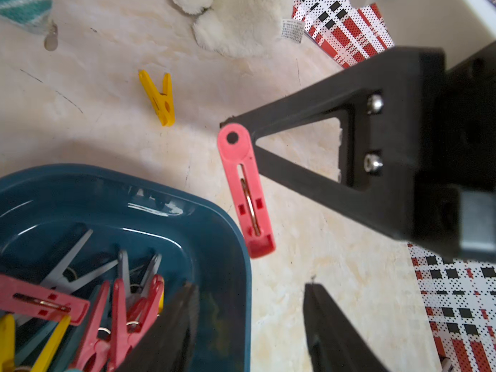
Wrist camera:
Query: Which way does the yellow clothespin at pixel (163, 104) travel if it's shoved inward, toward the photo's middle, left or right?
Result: Right
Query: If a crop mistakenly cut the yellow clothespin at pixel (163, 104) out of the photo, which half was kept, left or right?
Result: Right
